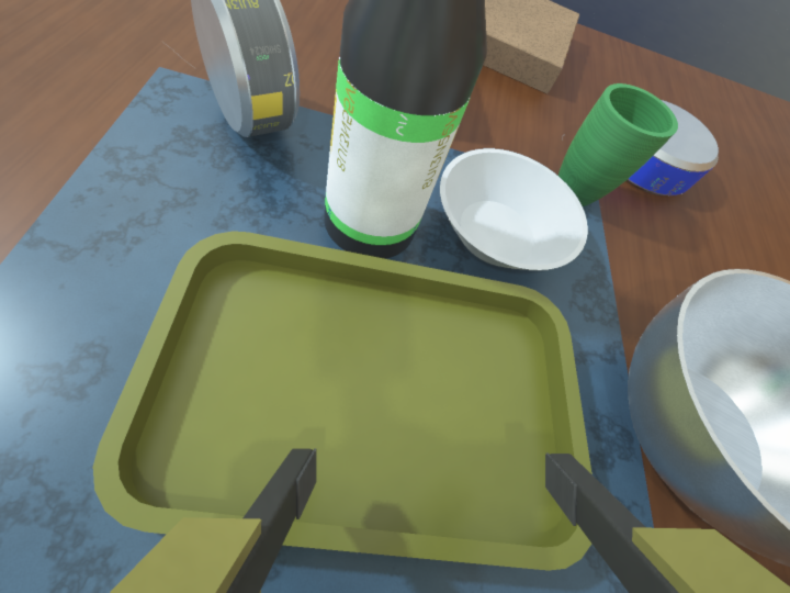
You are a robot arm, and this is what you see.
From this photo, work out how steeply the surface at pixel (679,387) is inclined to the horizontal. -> 89°
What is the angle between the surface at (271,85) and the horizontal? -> 75°
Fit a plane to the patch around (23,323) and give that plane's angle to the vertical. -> 90°
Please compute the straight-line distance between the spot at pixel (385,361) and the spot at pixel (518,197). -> 15.9 cm
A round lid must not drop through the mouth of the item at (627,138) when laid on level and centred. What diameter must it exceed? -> 4.3 cm
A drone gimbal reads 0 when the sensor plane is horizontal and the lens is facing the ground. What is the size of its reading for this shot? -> 32°
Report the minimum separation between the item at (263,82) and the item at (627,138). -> 18.5 cm
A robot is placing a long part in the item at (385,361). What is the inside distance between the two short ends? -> 18.7 cm
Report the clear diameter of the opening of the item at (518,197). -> 9.1 cm
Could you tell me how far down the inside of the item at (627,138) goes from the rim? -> 6.6 cm
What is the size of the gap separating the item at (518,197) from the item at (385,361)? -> 1.0 cm
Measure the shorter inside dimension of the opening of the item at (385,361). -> 11.9 cm
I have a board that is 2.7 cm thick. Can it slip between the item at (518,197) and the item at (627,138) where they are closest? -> No
